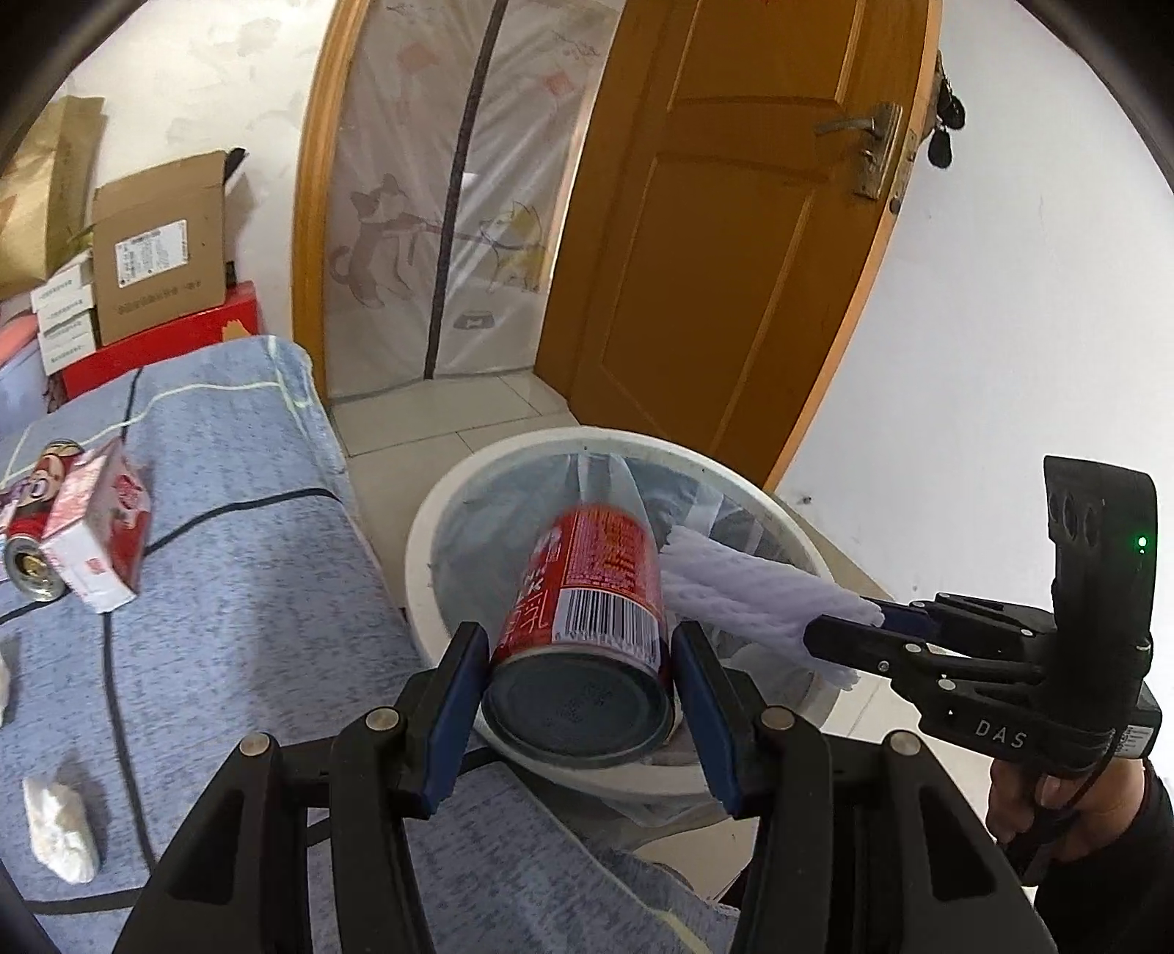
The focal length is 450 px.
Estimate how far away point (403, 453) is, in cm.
108.7
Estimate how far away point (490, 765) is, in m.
0.140
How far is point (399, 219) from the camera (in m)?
0.935
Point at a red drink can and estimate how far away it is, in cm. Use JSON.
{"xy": [580, 684], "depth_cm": 10.3}
